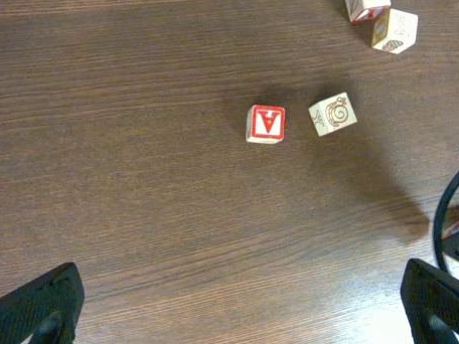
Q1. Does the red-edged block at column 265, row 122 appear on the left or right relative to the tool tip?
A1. right

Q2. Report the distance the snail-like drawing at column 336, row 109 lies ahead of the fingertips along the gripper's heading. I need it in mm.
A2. 225 mm

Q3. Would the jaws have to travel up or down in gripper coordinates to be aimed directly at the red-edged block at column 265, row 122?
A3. down

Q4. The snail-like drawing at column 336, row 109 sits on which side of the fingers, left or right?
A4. right

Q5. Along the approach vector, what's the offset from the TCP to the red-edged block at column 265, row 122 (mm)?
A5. 209 mm

